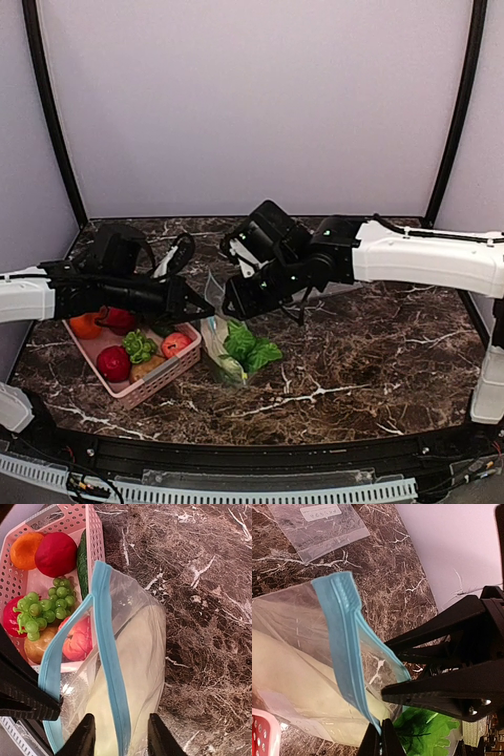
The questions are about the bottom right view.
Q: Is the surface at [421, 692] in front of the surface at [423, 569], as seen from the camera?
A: Yes
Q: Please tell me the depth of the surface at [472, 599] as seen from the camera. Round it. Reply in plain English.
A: It's about 11 cm away.
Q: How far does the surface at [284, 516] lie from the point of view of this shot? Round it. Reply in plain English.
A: Its depth is about 24 cm.
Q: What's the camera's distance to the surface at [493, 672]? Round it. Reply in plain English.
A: 8 cm or so.
